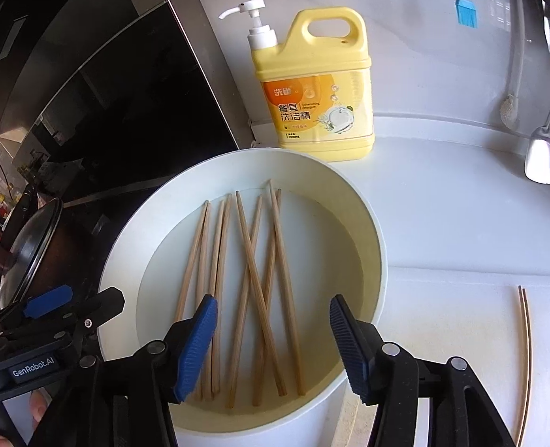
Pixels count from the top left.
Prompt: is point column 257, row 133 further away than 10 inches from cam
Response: Yes.

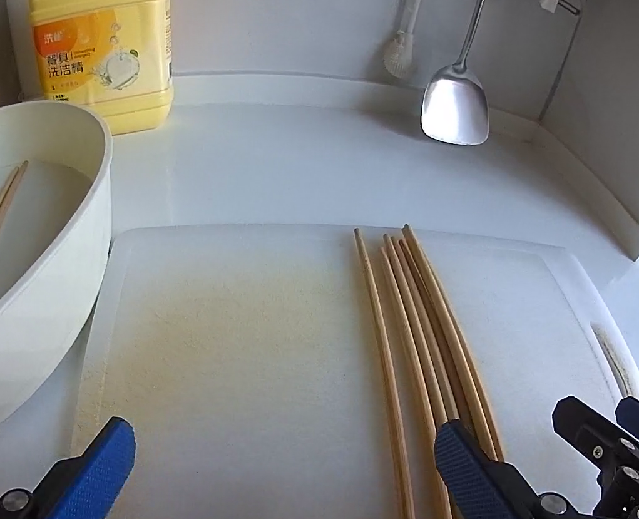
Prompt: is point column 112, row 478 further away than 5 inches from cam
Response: No.

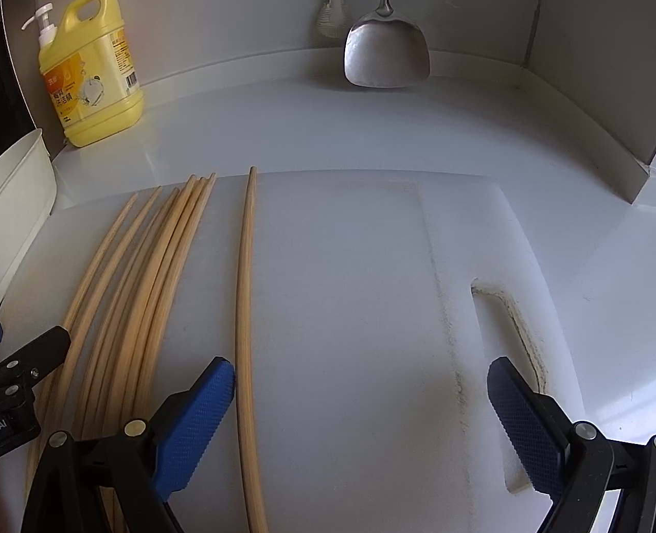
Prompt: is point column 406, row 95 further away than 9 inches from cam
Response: Yes.

